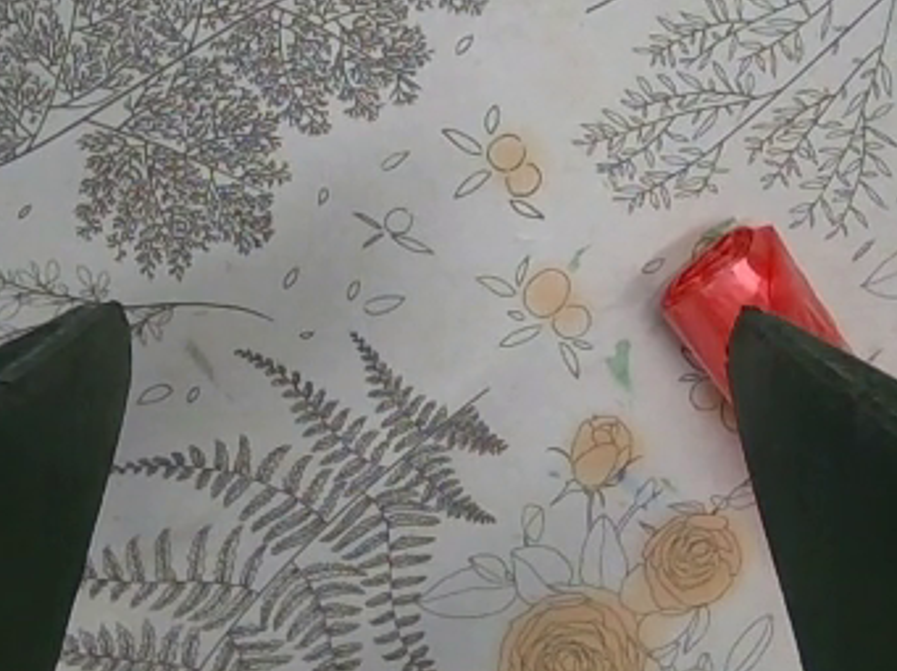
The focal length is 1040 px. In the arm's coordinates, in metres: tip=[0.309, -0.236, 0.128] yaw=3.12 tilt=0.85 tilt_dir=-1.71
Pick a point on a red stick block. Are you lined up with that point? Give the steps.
Red stick block: at (743, 272)
Where the gripper would land if lowered straight down: (376, 267)
Error right in the image ~ 0.086 m
Error up in the image ~ 0.001 m
Image right, in the arm's axes = (cos(yaw), sin(yaw)) = (cos(3.12), sin(3.12)) = (-1.000, 0.022)
Image up, in the arm's axes = (-sin(yaw), cos(yaw)) = (-0.022, -1.000)
Move = error right * image right + error up * image up = 0.086 * (-1.000, 0.022) + 0.001 * (-0.022, -1.000) = (-0.086, 0.001) m
Target = tip + move = (0.309, -0.236) + (-0.086, 0.001) = (0.223, -0.235) m
Distance to move = sqrt((-0.086)**2 + 0.001**2) = 0.086 m
Lined up (within 0.02 m)? 0.086 >= 0.02, so no
